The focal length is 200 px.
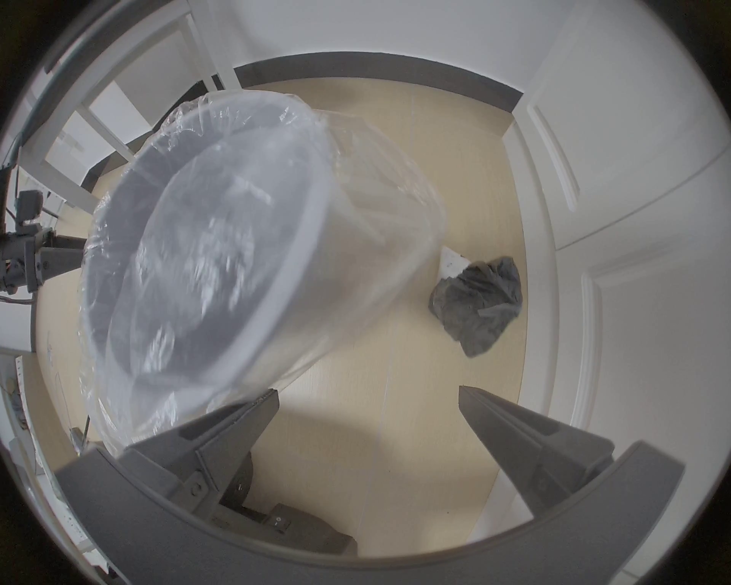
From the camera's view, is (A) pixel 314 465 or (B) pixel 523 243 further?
(B) pixel 523 243

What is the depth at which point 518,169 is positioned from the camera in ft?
1.130

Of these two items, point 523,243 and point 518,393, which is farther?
point 523,243

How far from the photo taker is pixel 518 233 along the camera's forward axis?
344 millimetres

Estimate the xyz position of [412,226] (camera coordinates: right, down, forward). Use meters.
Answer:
(0.085, -0.120, 0.339)

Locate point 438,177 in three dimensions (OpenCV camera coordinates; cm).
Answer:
(15.2, -24.1, 35.9)

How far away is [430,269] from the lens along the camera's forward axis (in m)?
0.325

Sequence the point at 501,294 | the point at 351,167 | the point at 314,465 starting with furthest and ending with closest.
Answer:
the point at 351,167
the point at 314,465
the point at 501,294

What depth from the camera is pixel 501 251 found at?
33.4 cm

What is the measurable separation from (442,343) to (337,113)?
1.918 ft

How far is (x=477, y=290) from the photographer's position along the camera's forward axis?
0.181 meters

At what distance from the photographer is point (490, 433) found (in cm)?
6.0

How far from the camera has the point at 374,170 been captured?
33.8cm

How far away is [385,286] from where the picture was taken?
32.2 centimetres

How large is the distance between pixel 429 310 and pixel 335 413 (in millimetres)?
225

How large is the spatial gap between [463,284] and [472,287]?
1.6 centimetres

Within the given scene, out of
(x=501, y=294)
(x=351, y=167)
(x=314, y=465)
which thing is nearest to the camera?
(x=501, y=294)

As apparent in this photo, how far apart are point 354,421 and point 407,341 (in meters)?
0.155

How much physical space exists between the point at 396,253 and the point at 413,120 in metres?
0.378

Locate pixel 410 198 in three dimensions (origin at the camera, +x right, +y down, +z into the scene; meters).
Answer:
(0.084, -0.173, 0.336)

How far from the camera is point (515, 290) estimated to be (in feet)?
0.493

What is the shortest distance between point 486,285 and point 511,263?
0.111 feet

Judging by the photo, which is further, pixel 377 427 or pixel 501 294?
pixel 377 427
